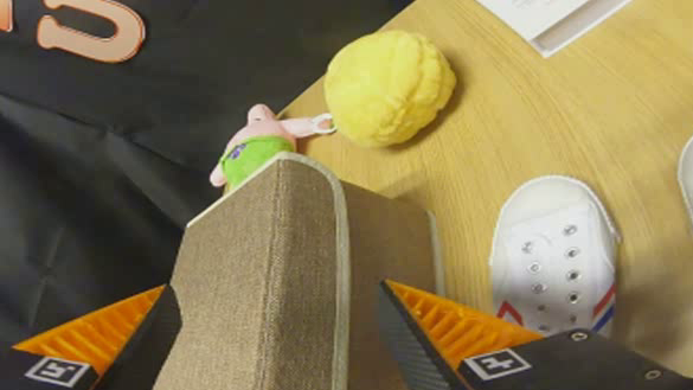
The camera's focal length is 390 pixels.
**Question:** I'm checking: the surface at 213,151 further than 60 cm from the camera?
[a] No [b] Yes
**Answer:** b

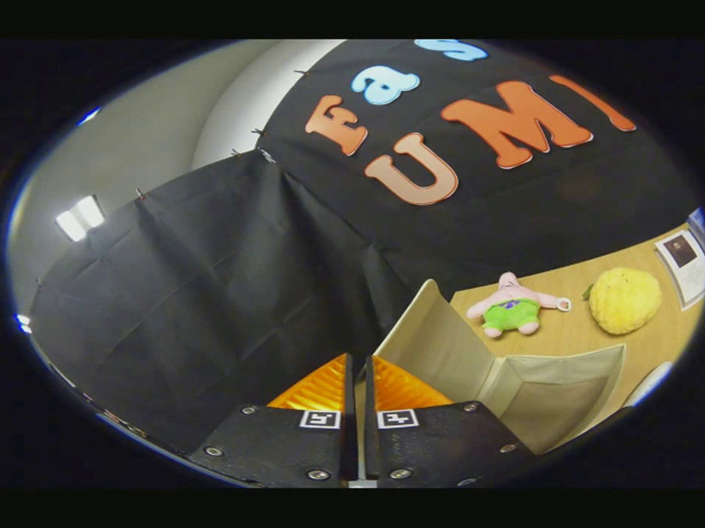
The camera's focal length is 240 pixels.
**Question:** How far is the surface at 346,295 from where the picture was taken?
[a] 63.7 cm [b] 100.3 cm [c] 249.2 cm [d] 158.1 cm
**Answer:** b

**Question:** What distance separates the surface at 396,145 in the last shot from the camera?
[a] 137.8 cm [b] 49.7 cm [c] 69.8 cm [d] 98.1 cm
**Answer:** c

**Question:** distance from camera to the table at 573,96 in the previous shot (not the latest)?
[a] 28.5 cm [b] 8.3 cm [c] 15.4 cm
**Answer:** a

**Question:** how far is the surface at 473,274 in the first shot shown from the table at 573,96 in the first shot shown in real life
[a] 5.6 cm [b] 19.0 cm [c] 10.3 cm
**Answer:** b

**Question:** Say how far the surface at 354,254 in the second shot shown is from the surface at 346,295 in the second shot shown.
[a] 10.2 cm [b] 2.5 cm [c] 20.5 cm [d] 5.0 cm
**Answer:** c

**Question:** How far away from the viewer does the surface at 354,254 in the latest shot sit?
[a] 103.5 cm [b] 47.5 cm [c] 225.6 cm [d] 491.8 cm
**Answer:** a

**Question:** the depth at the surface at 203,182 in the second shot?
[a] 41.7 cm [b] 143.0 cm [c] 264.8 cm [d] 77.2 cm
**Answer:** d

